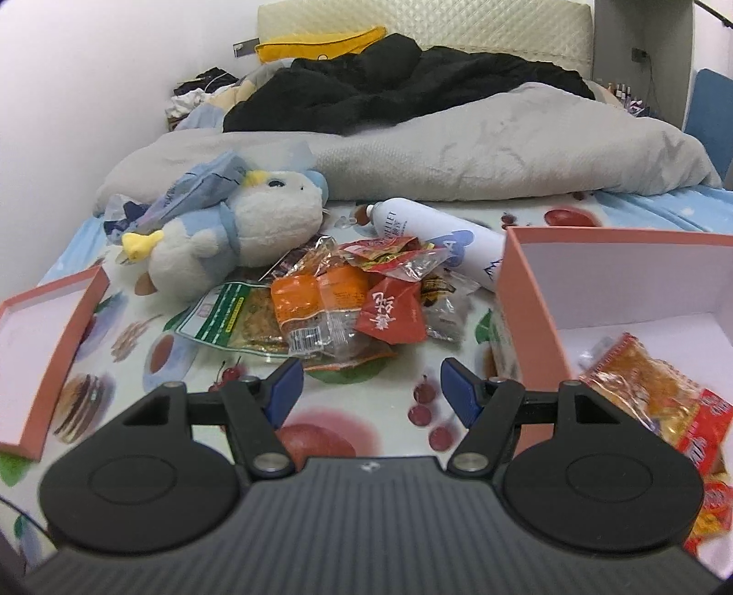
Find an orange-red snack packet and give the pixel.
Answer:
[664,403]

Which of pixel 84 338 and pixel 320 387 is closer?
pixel 320 387

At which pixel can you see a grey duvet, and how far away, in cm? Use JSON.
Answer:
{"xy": [458, 156], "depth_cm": 46.6}

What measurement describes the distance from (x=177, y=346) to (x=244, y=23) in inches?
78.08

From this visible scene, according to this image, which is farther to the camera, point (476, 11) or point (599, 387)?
point (476, 11)

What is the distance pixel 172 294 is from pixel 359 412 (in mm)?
246

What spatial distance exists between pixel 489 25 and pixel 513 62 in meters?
1.03

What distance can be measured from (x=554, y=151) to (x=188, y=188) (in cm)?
51.7

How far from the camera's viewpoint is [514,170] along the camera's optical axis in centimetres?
44.2

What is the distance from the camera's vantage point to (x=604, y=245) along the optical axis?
0.770 ft

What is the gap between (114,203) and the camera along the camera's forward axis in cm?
38.8

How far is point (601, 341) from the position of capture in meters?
0.28

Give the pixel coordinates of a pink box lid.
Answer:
(46, 348)

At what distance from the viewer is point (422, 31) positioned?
1359 millimetres

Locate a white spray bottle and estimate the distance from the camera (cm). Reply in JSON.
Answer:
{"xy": [440, 234], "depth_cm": 35.0}

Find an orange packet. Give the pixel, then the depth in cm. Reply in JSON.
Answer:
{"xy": [316, 302], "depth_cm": 30.9}

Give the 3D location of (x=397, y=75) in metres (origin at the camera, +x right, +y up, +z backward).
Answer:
(0.056, 0.460, -0.651)

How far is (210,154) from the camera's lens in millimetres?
574

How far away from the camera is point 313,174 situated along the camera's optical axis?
0.45 meters

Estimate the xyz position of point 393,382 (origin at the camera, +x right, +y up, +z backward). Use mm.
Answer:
(18, -83, -278)

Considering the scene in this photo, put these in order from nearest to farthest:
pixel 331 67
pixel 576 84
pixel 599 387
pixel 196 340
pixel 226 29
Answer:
pixel 599 387
pixel 196 340
pixel 331 67
pixel 576 84
pixel 226 29

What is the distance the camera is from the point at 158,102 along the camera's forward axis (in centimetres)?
131.3
